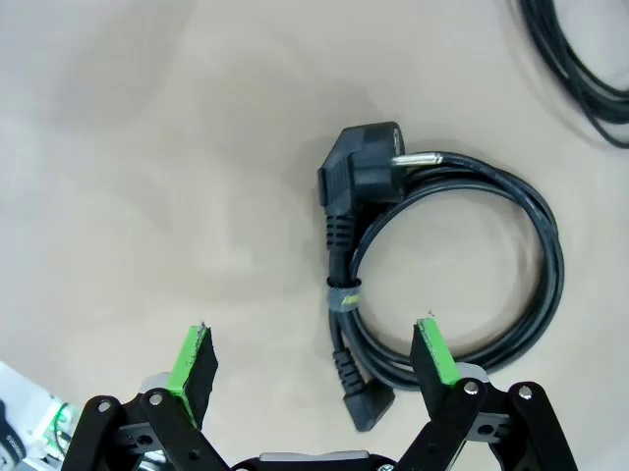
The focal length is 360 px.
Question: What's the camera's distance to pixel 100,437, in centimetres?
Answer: about 7.3 cm

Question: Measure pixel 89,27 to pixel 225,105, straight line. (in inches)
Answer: about 4.1 in

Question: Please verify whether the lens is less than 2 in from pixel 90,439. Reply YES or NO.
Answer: NO

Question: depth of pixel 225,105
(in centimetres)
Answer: about 17.1 cm

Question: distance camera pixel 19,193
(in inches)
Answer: about 7.3 in

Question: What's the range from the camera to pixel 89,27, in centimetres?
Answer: about 15.3 cm

